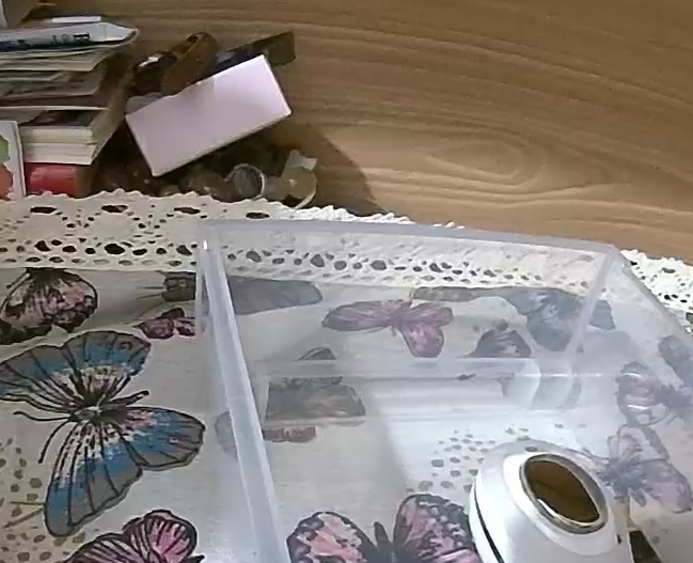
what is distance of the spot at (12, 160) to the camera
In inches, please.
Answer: 9.7 inches
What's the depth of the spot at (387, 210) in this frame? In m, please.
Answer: 0.414 meters
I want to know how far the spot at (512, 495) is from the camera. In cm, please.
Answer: 17.2 centimeters
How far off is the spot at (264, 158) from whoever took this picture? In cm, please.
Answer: 33.4 centimeters
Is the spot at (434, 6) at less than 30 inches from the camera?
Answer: yes
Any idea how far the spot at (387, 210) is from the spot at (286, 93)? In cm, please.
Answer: 9.8 centimeters
